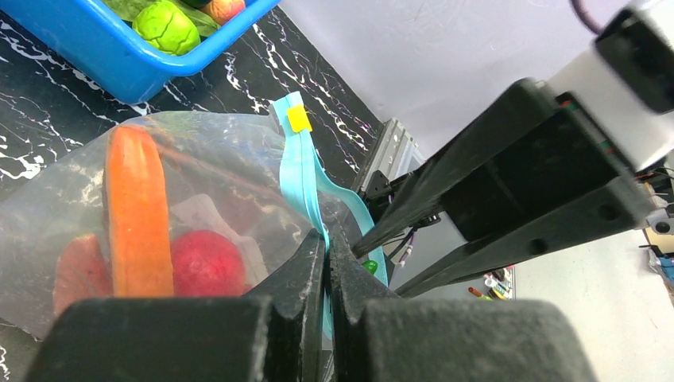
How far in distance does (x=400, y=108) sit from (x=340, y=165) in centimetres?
25.6

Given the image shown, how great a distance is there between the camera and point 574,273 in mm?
2335

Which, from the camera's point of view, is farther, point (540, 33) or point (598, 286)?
point (598, 286)

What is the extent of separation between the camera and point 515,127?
160 mm

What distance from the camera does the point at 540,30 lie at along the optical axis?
59.5cm

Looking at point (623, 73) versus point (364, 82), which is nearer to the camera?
point (623, 73)

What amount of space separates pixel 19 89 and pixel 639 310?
282.8cm

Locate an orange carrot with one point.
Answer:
(137,207)

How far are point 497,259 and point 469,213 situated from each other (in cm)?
3.5

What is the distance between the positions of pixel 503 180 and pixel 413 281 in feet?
0.240

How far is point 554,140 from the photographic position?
158mm

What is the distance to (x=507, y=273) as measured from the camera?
36.12 inches

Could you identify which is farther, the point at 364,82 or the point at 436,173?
the point at 364,82

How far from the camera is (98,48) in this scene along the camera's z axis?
317 mm

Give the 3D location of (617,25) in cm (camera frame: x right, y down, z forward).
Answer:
(11.3, -6.6, 13.4)

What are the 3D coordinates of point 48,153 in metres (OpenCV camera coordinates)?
(-0.270, -0.039, 0.324)

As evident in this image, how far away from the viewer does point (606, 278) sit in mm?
2194

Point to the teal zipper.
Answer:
(302, 171)

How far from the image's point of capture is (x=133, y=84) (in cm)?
35.0
